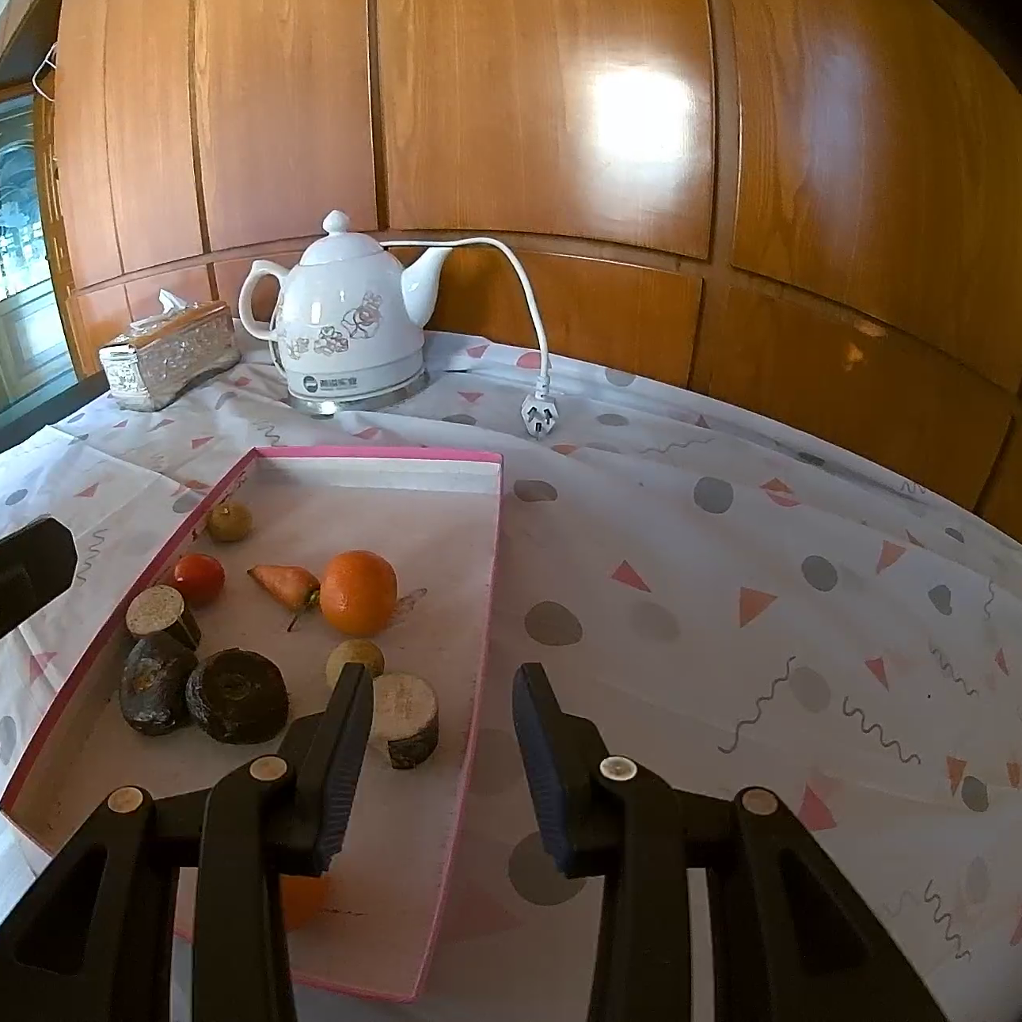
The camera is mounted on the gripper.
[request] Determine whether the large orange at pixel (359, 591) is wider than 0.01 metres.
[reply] yes
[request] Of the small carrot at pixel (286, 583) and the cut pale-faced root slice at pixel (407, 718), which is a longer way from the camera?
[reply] the small carrot
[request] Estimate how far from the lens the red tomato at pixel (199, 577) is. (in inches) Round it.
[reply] 9 inches
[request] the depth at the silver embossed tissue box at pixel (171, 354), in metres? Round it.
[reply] 0.51 metres
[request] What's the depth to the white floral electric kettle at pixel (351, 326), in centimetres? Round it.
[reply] 40 centimetres
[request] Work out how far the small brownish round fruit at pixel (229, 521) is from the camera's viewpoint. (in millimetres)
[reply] 284 millimetres
